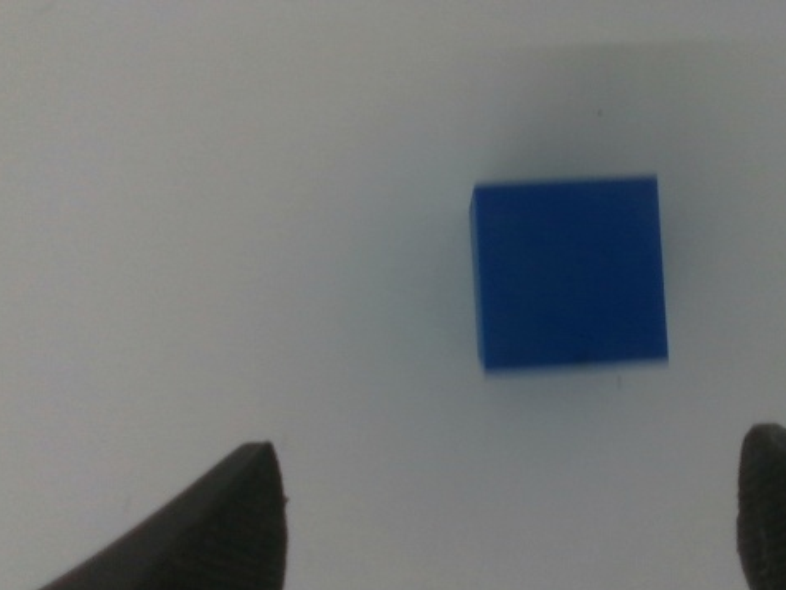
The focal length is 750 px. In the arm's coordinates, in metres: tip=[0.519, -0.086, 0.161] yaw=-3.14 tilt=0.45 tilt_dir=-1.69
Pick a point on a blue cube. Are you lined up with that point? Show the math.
Blue cube: pixel (568, 271)
Where the gripper would land: (491, 411)
Offset right in the picture ≈ 0.021 m
Offset up in the picture ≈ 0.041 m
Picture right, in the arm's axes = (cos(yaw), sin(yaw)) = (cos(-3.14), sin(-3.14)) = (-1.000, -0.002)
Picture up, in the arm's axes = (-sin(yaw), cos(yaw)) = (0.002, -1.000)
Move = offset right × picture right + offset up × picture up = 0.021 × (-1.000, -0.002) + 0.041 × (0.002, -1.000) = (-0.021, -0.041) m
New position = tip + move = (0.519, -0.086) + (-0.021, -0.041) = (0.498, -0.127) m
Distance to move = √((-0.021)² + (-0.041)²) = 0.046 m
Lined up (within 0.02 m)? 0.046 ≥ 0.02, so no
